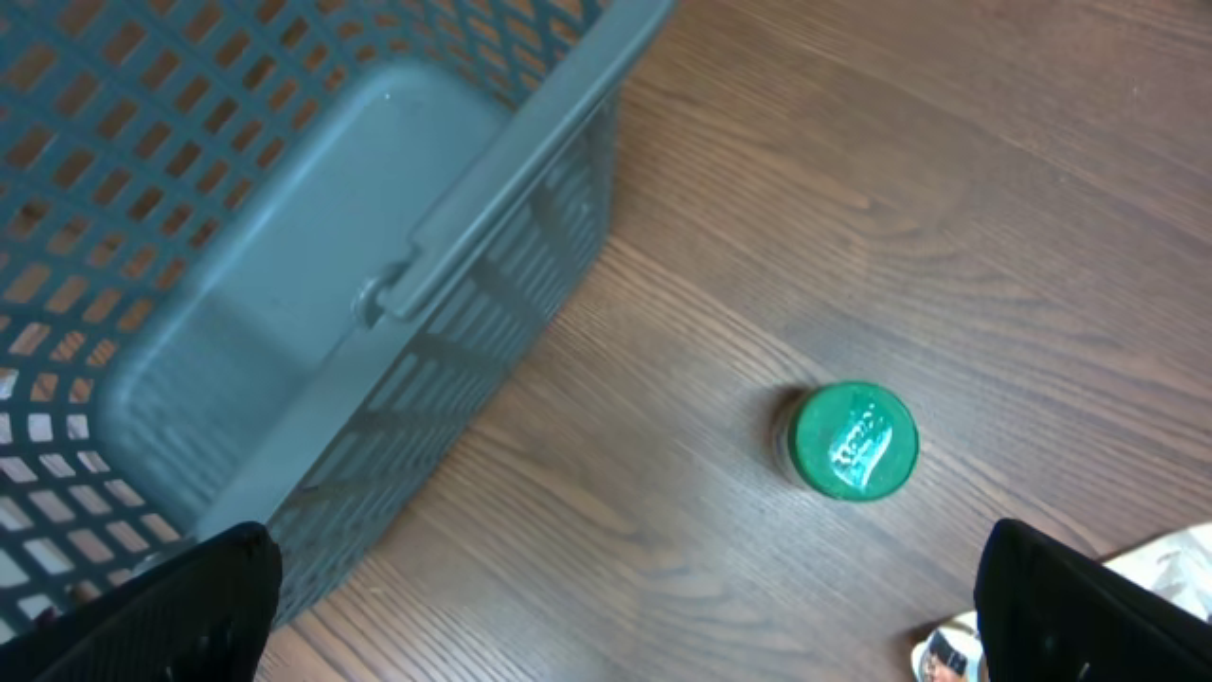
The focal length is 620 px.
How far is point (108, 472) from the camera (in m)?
0.390
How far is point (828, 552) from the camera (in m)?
0.403
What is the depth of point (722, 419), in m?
0.423
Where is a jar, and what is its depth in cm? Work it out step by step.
Pixel: (855, 440)
Edge pixels: (784, 442), (919, 442)
Span in pixels = 919 − 784 = 135 px
Real span ≈ 7.0 cm
Depth = focal length × real span ÷ span in pixels = 620 × 7.0 ÷ 135 = 32.1 cm
